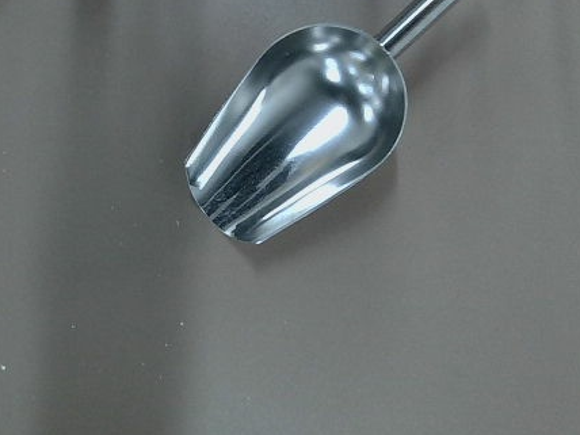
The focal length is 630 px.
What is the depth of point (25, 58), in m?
0.426
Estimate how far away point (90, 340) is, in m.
0.399
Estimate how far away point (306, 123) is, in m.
0.384
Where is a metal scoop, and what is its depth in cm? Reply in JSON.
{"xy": [313, 118], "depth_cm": 38.4}
